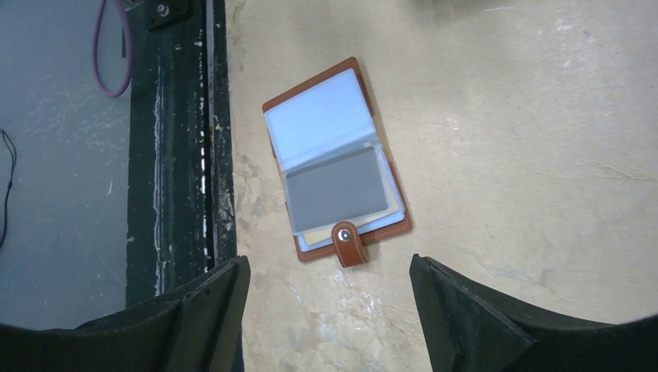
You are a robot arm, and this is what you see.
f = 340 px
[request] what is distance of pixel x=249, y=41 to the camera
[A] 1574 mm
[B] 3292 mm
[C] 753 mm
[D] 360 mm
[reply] D
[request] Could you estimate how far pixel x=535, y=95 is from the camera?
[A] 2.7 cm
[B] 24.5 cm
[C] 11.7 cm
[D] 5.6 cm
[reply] B
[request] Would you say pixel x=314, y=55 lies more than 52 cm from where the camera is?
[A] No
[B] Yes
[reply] A
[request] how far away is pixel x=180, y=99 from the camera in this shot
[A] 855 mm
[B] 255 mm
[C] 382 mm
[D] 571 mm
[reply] C
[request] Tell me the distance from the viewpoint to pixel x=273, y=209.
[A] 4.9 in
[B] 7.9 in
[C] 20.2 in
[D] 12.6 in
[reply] D
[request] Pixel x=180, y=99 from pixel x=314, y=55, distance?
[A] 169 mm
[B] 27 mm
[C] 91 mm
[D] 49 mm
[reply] A
